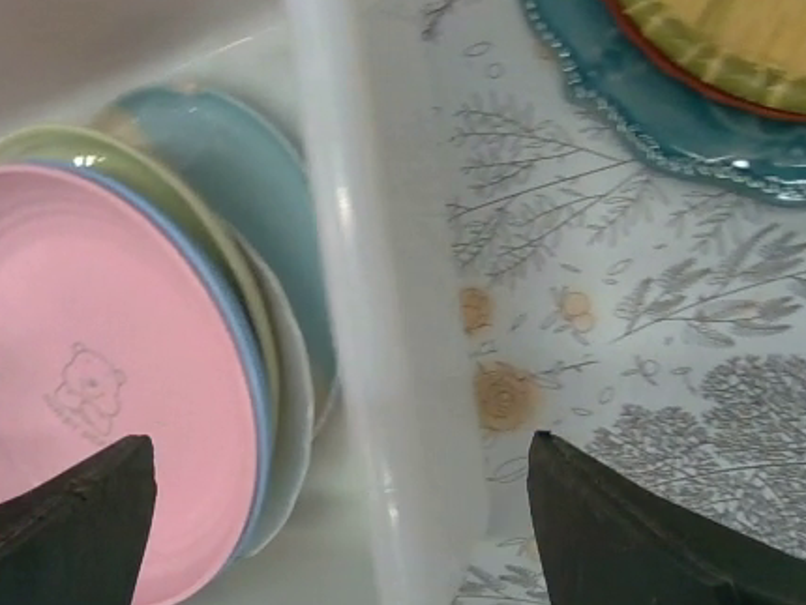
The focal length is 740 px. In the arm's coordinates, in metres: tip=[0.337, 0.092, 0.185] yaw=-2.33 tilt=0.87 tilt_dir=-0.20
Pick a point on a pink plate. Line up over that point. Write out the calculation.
Pink plate: pixel (57, 328)
Spot straight below the gripper: (576, 342)
Gap right in the picture ≈ -0.207 m
Gap up in the picture ≈ 0.000 m
Picture right, in the arm's axes = (cos(yaw), sin(yaw)) = (cos(-2.33), sin(-2.33)) = (-0.688, -0.725)
Picture up, in the arm's axes = (-sin(yaw), cos(yaw)) = (0.725, -0.688)
Move = gap right * picture right + gap up * picture up = -0.207 * (-0.688, -0.725) + 0.000 * (0.725, -0.688) = (0.142, 0.150) m
Goal = tip + move = (0.337, 0.092) + (0.142, 0.150) = (0.479, 0.242) m
Length of the move = sqrt(0.142^2 + 0.150^2) = 0.207 m
Lined up before the move (within 0.02 m)? 0.207 >= 0.02, so no
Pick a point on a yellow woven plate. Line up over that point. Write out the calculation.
Yellow woven plate: pixel (803, 4)
Spot straight below the gripper: (576, 342)
Gap right in the picture ≈ 0.068 m
Gap up in the picture ≈ 0.107 m
Picture right, in the arm's axes = (cos(yaw), sin(yaw)) = (cos(-2.33), sin(-2.33)) = (-0.688, -0.725)
Picture up, in the arm's axes = (-sin(yaw), cos(yaw)) = (0.725, -0.688)
Move = gap right * picture right + gap up * picture up = 0.068 * (-0.688, -0.725) + 0.107 * (0.725, -0.688) = (0.031, -0.123) m
Goal = tip + move = (0.337, 0.092) + (0.031, -0.123) = (0.368, -0.031) m
Length of the move = sqrt(0.031^2 + (-0.123)^2) = 0.127 m
Lined up before the move (within 0.02 m)? 0.127 >= 0.02, so no
